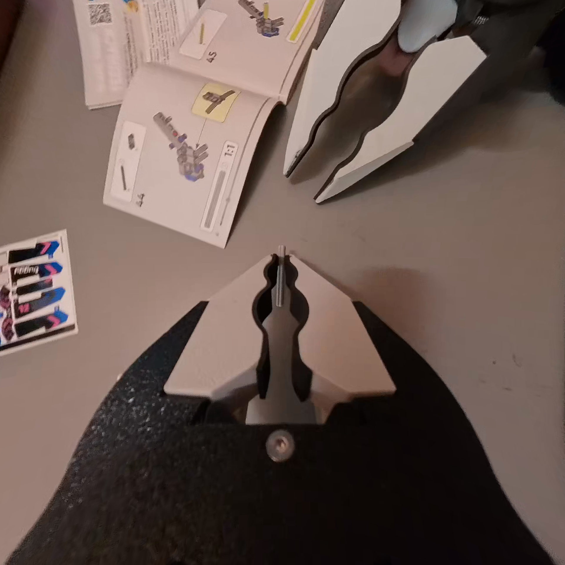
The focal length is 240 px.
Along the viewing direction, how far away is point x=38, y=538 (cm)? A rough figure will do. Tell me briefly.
Somewhere near 4 centimeters.
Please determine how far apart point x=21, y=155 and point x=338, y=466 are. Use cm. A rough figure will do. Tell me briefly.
approx 30 centimeters
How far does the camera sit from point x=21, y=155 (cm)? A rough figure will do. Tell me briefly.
Roughly 19 centimeters from the viewpoint.
